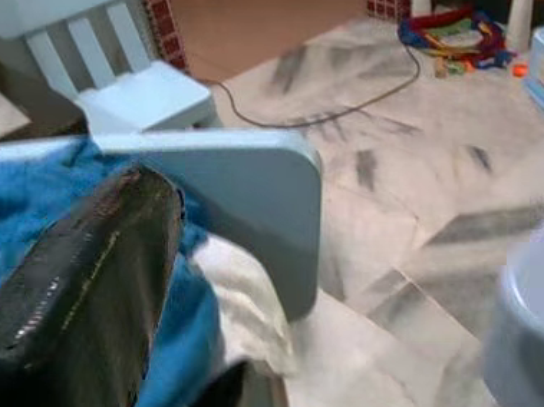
Point column 29, row 78 is how far from the camera? A rough figure will do.
110 cm.
How distant is point column 155, row 308 from point column 402, row 304? A rough figure will do.
107 cm.
Give the 3D distance separating point column 276, row 353 and point column 447, row 400. A rough figure will do.
68 cm.
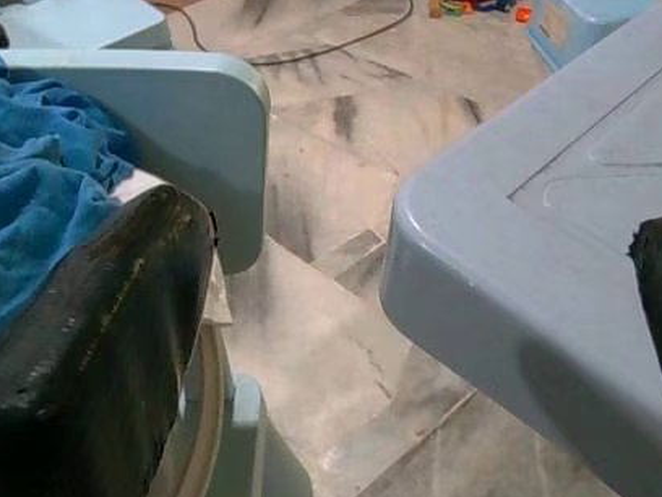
Point column 649, row 302 is how far from the camera? A rough figure will do.
10 cm.
How distant is point column 339, row 382 from point column 619, row 164? A rough figure will do.
86 cm.
Give the 3D distance separating point column 281, row 296 and point column 414, row 137. A rough figure will do.
47 cm.
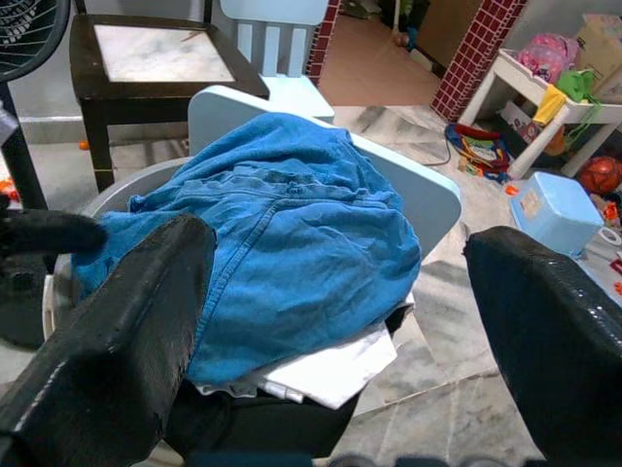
Point column 224, row 269 is how far from the camera? A rough figure will do.
29 cm.
How distant is point column 251, row 379 from point column 585, row 430? A rough figure will do.
27 cm.
Give the 3D distance separating point column 309, row 299 and point column 539, row 349. A rough figure will do.
24 cm.
